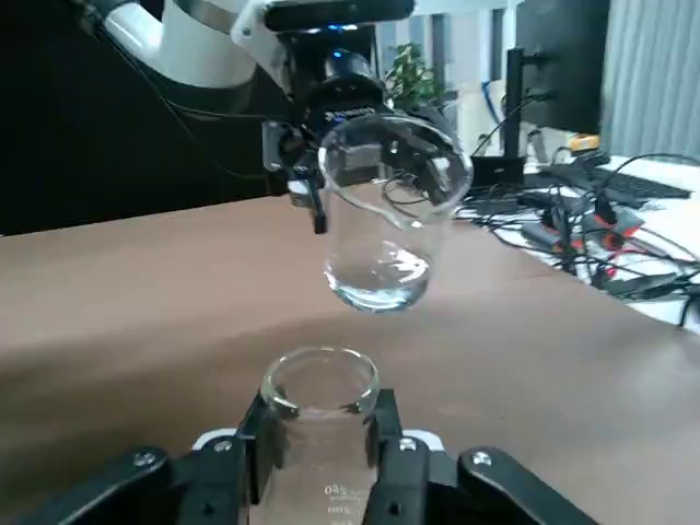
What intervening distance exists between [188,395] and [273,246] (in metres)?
0.452

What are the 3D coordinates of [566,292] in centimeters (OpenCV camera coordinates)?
(26.9, 3.6, 52.8)

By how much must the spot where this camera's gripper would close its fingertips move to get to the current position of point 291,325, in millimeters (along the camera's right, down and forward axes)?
(-65, 21, 367)

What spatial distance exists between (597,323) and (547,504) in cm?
43.1

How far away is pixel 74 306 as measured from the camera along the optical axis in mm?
649

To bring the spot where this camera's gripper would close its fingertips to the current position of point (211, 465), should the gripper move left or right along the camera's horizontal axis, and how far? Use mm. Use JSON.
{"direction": "left", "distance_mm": 25}

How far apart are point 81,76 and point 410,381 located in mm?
1193

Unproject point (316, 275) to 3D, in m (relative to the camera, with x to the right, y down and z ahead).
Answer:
(-0.055, 0.017, 0.671)

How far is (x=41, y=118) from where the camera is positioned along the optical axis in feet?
3.650

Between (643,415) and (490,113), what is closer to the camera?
(643,415)

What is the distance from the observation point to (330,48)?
320mm

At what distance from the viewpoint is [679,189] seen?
0.834 meters

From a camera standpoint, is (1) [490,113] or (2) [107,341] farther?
(1) [490,113]

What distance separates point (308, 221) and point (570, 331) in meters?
0.658

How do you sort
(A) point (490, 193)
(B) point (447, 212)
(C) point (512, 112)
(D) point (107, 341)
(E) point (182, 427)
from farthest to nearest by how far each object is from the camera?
(C) point (512, 112), (A) point (490, 193), (D) point (107, 341), (E) point (182, 427), (B) point (447, 212)

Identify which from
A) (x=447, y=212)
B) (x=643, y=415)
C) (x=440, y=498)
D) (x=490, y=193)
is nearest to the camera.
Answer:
(x=440, y=498)

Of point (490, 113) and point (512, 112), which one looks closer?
point (512, 112)

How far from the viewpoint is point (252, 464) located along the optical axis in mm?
112

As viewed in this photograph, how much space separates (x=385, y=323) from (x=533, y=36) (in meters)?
0.945

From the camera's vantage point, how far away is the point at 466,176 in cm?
25.8

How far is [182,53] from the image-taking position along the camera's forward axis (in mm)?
401

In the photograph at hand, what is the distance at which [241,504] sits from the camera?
86 millimetres

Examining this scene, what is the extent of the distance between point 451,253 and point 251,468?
62.1 centimetres

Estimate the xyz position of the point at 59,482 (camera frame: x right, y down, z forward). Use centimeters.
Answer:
(-22.5, 16.9, 32.4)

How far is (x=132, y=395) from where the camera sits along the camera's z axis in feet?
1.379

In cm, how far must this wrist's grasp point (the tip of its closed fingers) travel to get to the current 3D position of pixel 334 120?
22.6

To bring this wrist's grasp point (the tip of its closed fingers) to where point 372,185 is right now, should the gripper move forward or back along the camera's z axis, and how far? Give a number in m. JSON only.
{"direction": "forward", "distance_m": 0.117}
